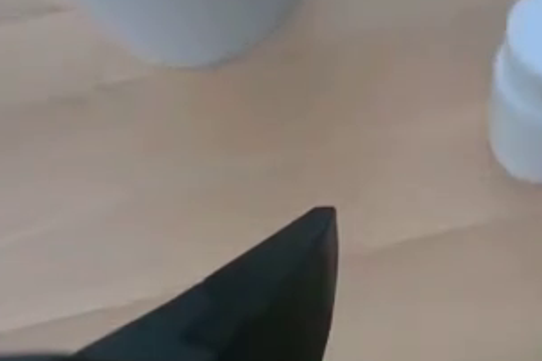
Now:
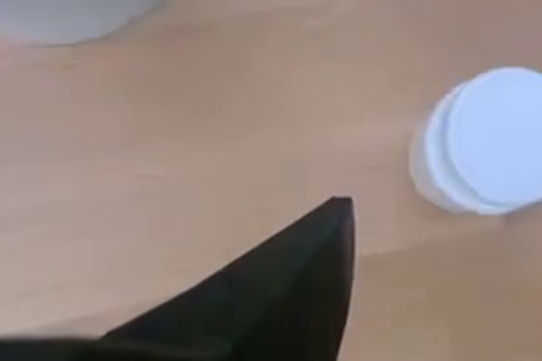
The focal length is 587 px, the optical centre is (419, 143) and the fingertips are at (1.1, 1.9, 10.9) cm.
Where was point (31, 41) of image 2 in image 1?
[166, 64]
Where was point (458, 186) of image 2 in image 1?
[523, 85]
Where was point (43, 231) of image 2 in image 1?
[167, 212]
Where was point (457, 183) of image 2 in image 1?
[521, 81]
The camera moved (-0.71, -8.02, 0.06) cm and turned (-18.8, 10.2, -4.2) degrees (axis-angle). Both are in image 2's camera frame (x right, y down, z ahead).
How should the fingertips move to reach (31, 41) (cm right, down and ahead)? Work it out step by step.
Match in image 1: (166, 64)
Lens distortion: small
With the camera's turn undone = (166, 64) rotated by (18.8, -10.2, 4.2) degrees = (4, -200)
Parallax in y = -200 - 41 = -241 px
Pixels from centre = -200 - 143 = -343 px
Depth = (focal length * move down - pixels from centre * move ahead) / parallax = (587 * (-8.02) - (-343) * 0.06) / (-241) = (-4707.74 - (-20.58)) / (-241) = -4687.16 / (-241) = 19.4 cm
Right of the camera = (x - centre x) * depth / focal length = (31 - 419) * 19.4 / 587 = -12.8 cm
Down from the camera = (y - centre y) * depth / focal length = (41 - 143) * 19.4 / 587 = -3.4 cm
From the fingertips = (right, down, depth) - fingertips = (-12.8, -3.4, 19.4) - (1.1, 1.9, 10.9) = (-13.9, -5.3, 8.5) cm
Between the fingers? no
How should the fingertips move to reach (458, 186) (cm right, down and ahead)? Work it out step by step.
Match in image 1: (523, 85)
Lens distortion: small
With the camera's turn undone = (523, 85) rotated by (18.8, -10.2, 4.2) degrees = (433, -116)
Parallax in y = -116 - 186 = -302 px
Pixels from centre = -116 - 143 = -259 px
Depth = (focal length * move down - pixels from centre * move ahead) / parallax = (587 * (-8.02) - (-259) * 0.06) / (-302) = (-4707.74 - (-15.54)) / (-302) = -4692.2 / (-302) = 15.5 cm
Right of the camera = (x - centre x) * depth / focal length = (458 - 419) * 15.5 / 587 = 1.0 cm
Down from the camera = (y - centre y) * depth / focal length = (186 - 143) * 15.5 / 587 = 1.1 cm
From the fingertips = (right, down, depth) - fingertips = (1.0, 1.1, 15.5) - (1.1, 1.9, 10.9) = (-0.1, -0.8, 4.6) cm
Between the fingers? no
